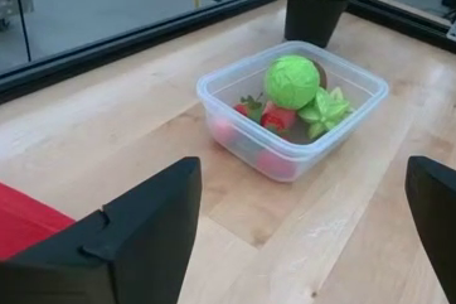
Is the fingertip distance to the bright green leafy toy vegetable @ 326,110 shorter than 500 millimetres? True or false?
True
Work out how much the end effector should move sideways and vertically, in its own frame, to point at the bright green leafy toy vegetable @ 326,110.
39 millimetres right and 70 millimetres down
